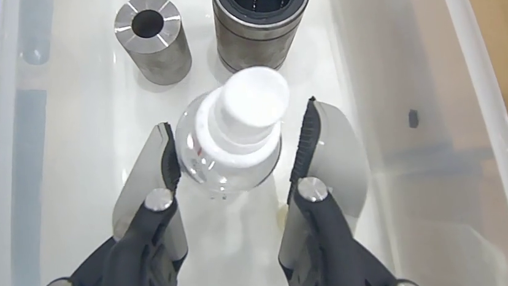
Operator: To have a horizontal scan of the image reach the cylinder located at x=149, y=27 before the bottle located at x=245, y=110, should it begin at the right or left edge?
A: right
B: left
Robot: B: left
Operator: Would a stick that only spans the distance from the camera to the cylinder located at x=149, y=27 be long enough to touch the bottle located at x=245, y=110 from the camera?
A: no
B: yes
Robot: B: yes
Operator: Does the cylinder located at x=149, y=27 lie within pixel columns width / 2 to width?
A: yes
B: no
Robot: B: no
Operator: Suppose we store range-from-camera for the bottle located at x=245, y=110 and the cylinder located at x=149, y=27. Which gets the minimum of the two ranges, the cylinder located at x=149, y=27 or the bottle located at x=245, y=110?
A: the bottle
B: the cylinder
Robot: A: the bottle
